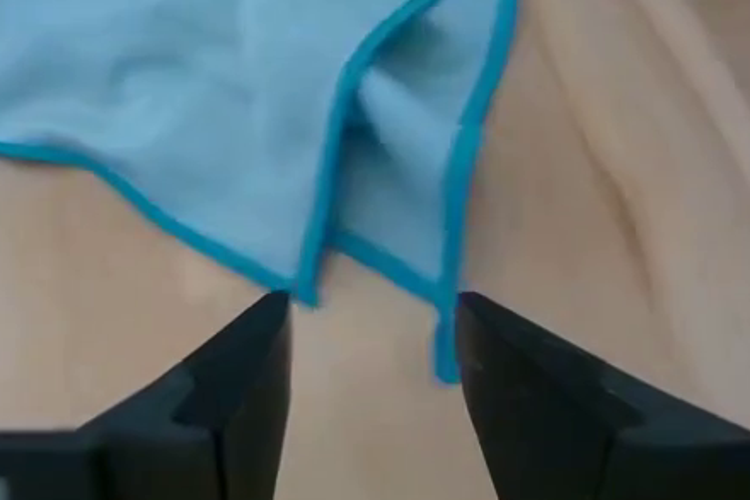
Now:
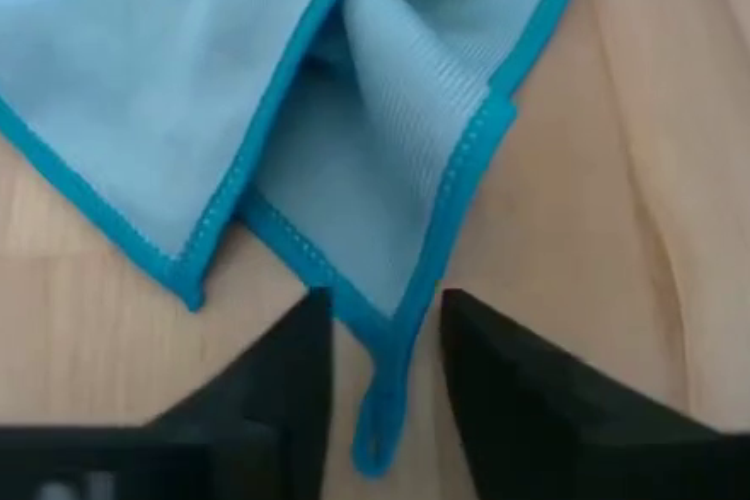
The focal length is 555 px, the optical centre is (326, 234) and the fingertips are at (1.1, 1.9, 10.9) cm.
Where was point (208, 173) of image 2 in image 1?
[300, 218]
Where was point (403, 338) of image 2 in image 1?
[447, 294]
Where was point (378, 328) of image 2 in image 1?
[432, 291]
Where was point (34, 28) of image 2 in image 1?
[161, 152]
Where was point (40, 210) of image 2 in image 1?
[199, 268]
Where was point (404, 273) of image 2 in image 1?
[438, 254]
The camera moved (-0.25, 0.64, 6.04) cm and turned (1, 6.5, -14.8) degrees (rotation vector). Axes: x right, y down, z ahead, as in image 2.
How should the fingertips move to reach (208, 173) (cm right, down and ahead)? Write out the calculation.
Same point in image 1: (300, 218)
Lens distortion: small
Without the rotation = (300, 218) rotated by (-1, -6.5, 14.8) degrees = (241, 213)
Parallax in y = 213 − 173 = 40 px
Pixels from centre = 213 − 234 = -21 px
Depth = (focal length × move down − pixels from centre × move ahead) / parallax = (555 × 0.64 − (-21) × 6.04) / 40 = (355.2 − (-126.84)) / 40 = 482.04 / 40 = 12.1 cm
Right of the camera = (x − centre x) × depth / focal length = (208 − 326) × 12.1 / 555 = -2.6 cm
Down from the camera = (y − centre y) × depth / focal length = (173 − 234) × 12.1 / 555 = -1.3 cm
From the fingertips = (right, down, depth) − fingertips = (-2.6, -1.3, 12.1) − (1.1, 1.9, 10.9) = (-3.7, -3.2, 1.2) cm
Would closing now pinch that exact spot? no
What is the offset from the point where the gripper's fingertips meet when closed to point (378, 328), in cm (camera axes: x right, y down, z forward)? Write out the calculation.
Same point in image 1: (432, 291)
Lens distortion: small
Without the rotation = (432, 291) rotated by (-1, -6.5, 14.8) degrees = (350, 317)
Parallax in x = 350 − 378 = -28 px
Pixels from centre = 350 − 326 = 24 px
Depth = (focal length × move right − pixels from centre × move ahead) / parallax = (555 × (-0.25) − 24 × 6.04) / (-28) = (-138.75 − 144.96) / (-28) = -283.71 / (-28) = 10.1 cm
Right of the camera = (x − centre x) × depth / focal length = (378 − 326) × 10.1 / 555 = 0.9 cm
Down from the camera = (y − centre y) × depth / focal length = (328 − 234) × 10.1 / 555 = 1.7 cm
From the fingertips = (right, down, depth) − fingertips = (0.9, 1.7, 10.1) − (1.1, 1.9, 10.9) = (-0.2, -0.2, -0.8) cm
Would closing now pinch that exact spot? yes
